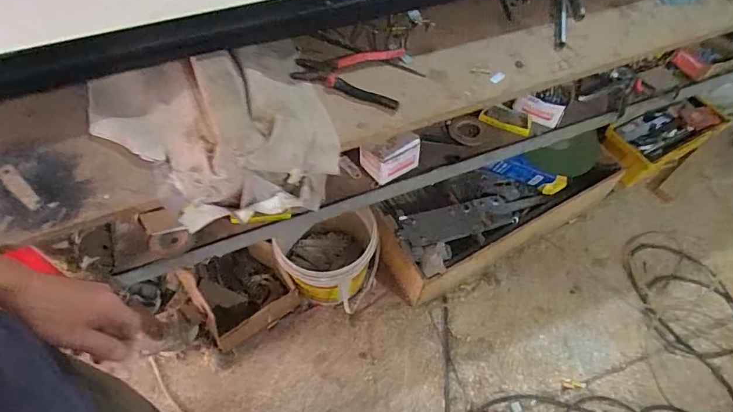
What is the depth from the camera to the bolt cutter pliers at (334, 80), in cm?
79.1
